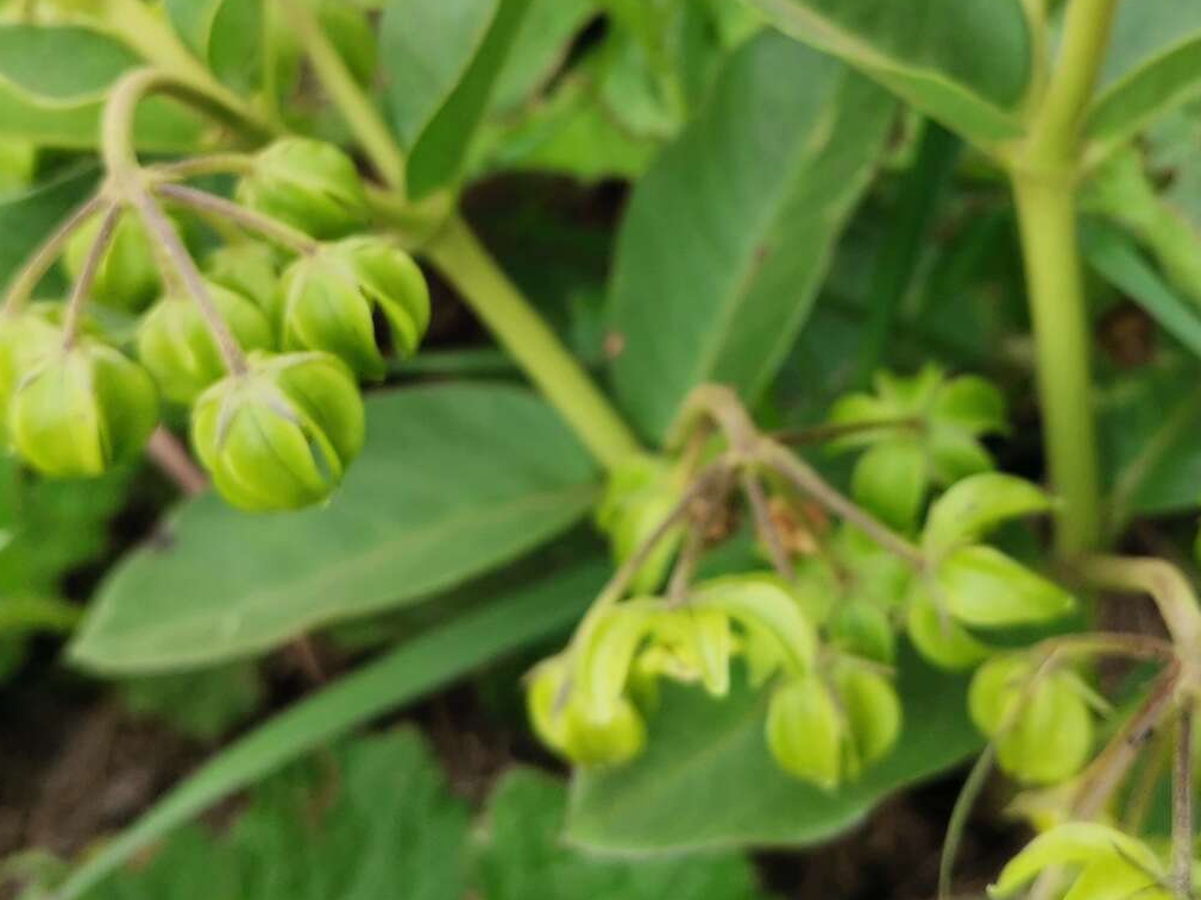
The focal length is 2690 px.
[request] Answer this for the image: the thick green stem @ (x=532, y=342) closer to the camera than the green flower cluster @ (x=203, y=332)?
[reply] no
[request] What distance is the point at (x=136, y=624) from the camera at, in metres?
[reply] 0.209 m
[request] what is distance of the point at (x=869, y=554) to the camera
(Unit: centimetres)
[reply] 18.4 cm
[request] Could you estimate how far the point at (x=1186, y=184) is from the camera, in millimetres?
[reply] 216 mm
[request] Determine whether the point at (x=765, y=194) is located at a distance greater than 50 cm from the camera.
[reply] no
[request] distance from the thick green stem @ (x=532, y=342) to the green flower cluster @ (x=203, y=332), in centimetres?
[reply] 4.2 cm
